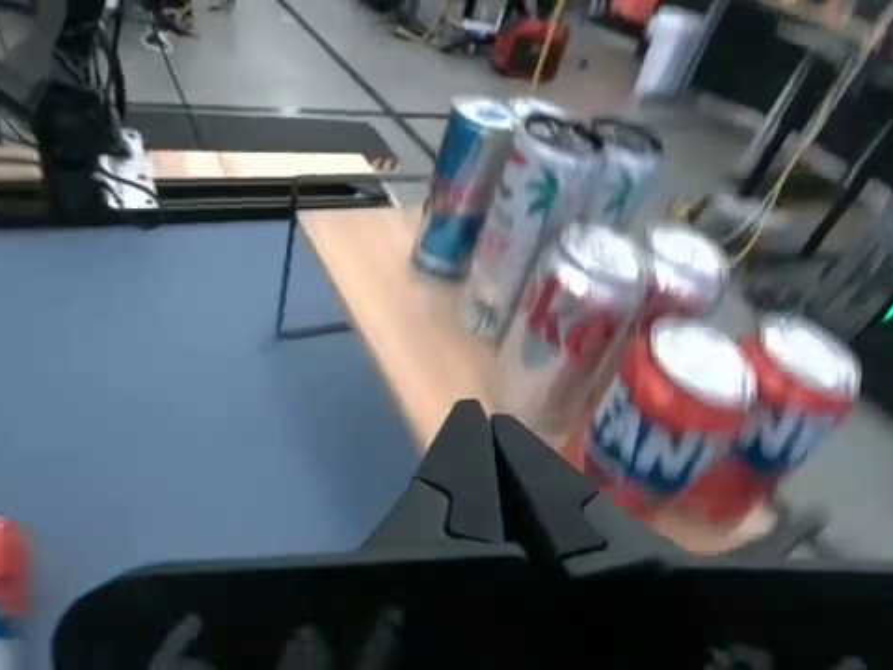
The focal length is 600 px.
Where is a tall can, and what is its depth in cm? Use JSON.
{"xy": [479, 136], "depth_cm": 41.6}
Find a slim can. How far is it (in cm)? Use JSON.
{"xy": [557, 146], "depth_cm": 36.6}
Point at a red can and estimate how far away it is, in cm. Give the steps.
Position in the image: (661, 430)
Opposite edges: (612, 382), (728, 453)
Apparent size = √((728 - 612)² + (453 - 382)²) = 136 px
Actual size ≈ 6.4 cm
Depth = focal length × actual size / apparent size = 600 × 6.4 / 136 = 28.2 cm
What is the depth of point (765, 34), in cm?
371.8
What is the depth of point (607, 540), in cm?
6.3
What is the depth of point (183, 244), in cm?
69.1
